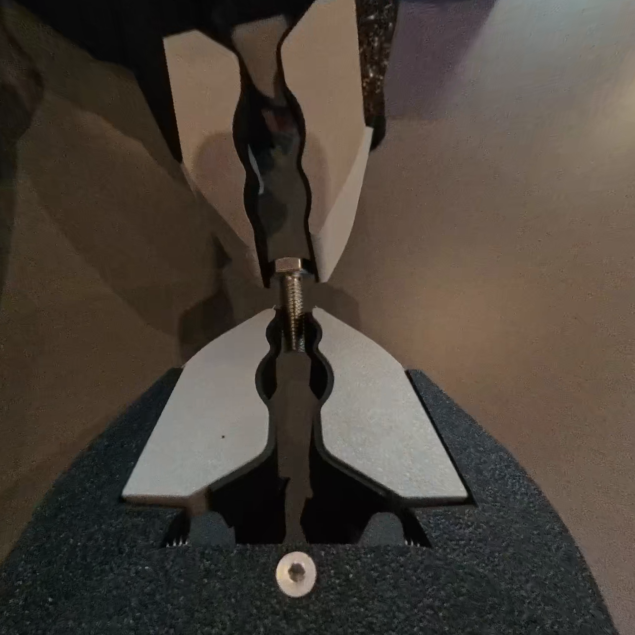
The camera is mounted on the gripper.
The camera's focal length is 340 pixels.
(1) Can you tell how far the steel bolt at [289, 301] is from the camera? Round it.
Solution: About 13 cm
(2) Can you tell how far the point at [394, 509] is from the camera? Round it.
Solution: About 6 cm
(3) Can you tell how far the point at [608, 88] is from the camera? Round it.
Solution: About 32 cm
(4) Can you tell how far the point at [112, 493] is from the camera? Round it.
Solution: About 6 cm
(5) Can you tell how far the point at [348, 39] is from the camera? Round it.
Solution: About 12 cm
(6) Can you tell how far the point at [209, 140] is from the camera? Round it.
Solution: About 13 cm
